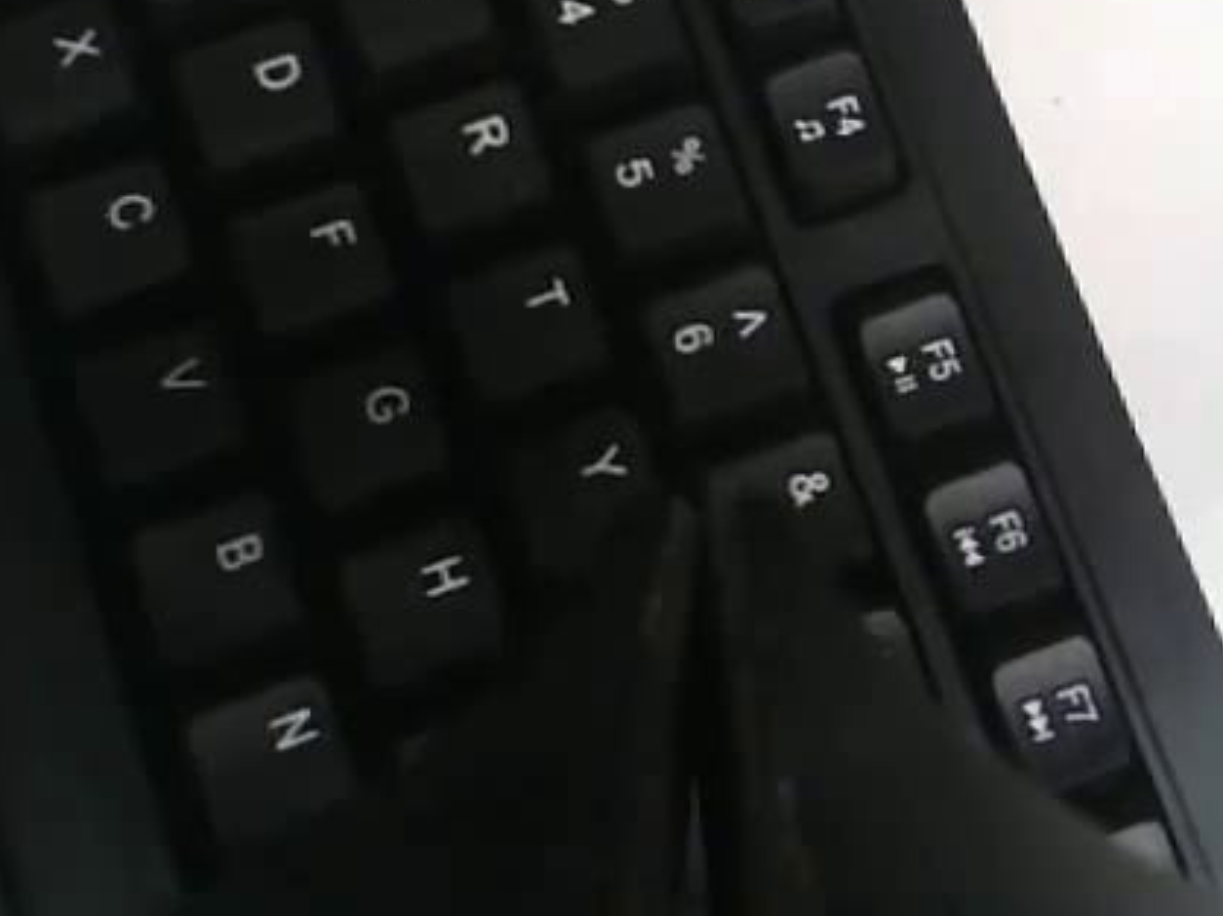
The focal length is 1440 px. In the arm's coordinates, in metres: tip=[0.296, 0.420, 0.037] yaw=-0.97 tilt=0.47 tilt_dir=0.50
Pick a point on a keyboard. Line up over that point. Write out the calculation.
Keyboard: pixel (375, 109)
Spot straight below the gripper: (679, 627)
Error right in the image ≈ -0.034 m
Error up in the image ≈ 0.053 m
Image right, in the arm's axes = (cos(yaw), sin(yaw)) = (cos(-0.97), sin(-0.97)) = (0.565, -0.825)
Image up, in the arm's axes = (-sin(yaw), cos(yaw)) = (0.825, 0.565)
Move = error right × image right + error up × image up = -0.034 × (0.565, -0.825) + 0.053 × (0.825, 0.565) = (0.025, 0.058) m
Target = tip + move = (0.296, 0.420) + (0.025, 0.058) = (0.321, 0.478) m
Length of the move = √(0.025² + 0.058²) = 0.063 m
Lined up before the move (within 0.02 m)? 0.063 ≥ 0.02, so no
